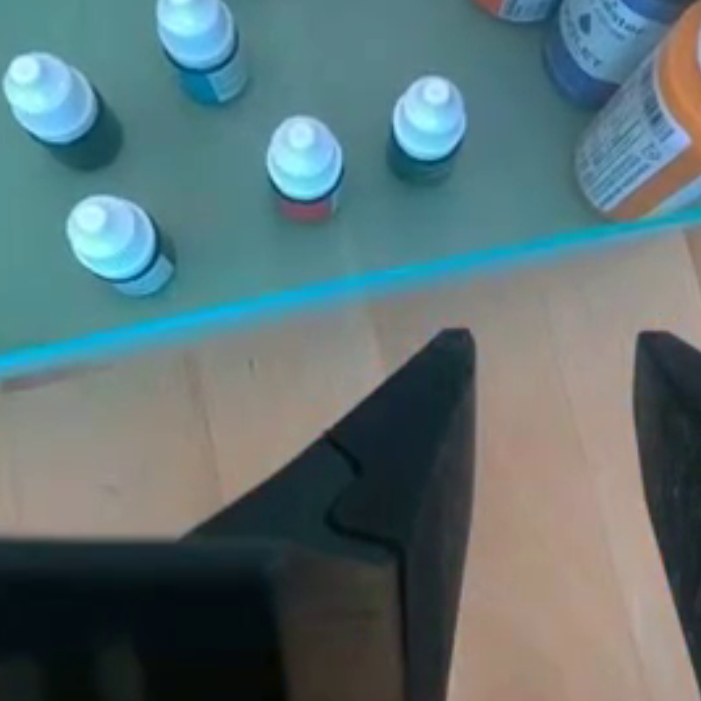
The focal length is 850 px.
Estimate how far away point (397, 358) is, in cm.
23.0
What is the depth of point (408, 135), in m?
0.209
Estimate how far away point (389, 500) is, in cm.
6.3
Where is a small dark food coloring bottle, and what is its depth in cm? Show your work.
Pixel: (426, 135)
Edge pixels: (392, 129), (466, 129)
Size in the image = 466 - 392 = 74 px
Actual size ≈ 1.8 cm
Distance from the camera = focal length × actual size / size in the image = 850 × 1.8 / 74 = 20.7 cm
